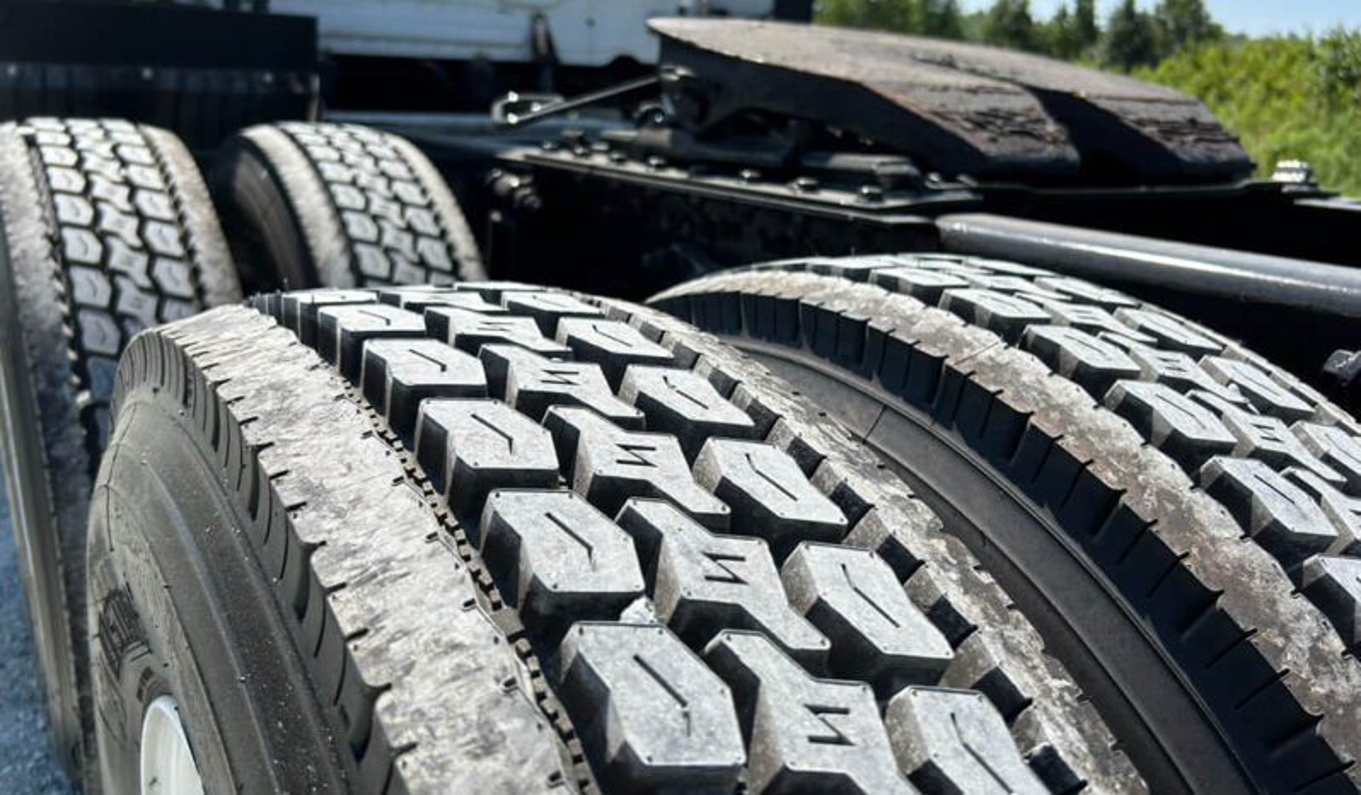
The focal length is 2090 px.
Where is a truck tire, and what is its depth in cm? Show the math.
Location: (338, 210)
Opposite edges: (208, 179), (474, 241)
Span in the image = sqrt((474 - 208)^2 + (241 - 179)^2) = 273 px
True span: about 34.7 cm
Depth = focal length * true span / span in the image = 2090 * 34.7 / 273 = 265.7 cm
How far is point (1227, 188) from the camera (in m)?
2.46
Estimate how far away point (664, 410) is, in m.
1.68
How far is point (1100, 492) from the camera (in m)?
1.70
